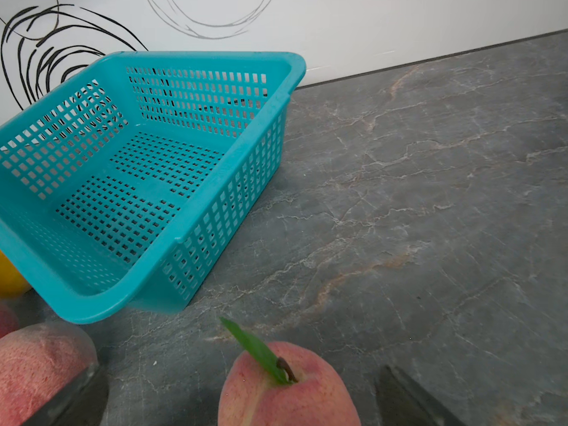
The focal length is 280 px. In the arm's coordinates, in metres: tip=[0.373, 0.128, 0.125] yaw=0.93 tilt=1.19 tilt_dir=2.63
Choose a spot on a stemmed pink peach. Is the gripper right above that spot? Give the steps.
Stemmed pink peach: pixel (288, 393)
Where the gripper would land: (283, 378)
Error right in the image ≈ 0.003 m
Error up in the image ≈ -0.006 m
Image right, in the arm's axes = (cos(yaw), sin(yaw)) = (cos(0.93), sin(0.93)) = (0.598, 0.802)
Image up, in the arm's axes = (-sin(yaw), cos(yaw)) = (-0.802, 0.598)
Move = error right × image right + error up × image up = 0.003 × (0.598, 0.802) + (-0.006) × (-0.802, 0.598) = (0.007, -0.001) m
Goal = tip + move = (0.373, 0.128) + (0.007, -0.001) = (0.380, 0.127) m
Distance to move = √(0.007² + (-0.001)²) = 0.007 m
Lined up (within 0.02 m)? 0.007 < 0.02, so yes
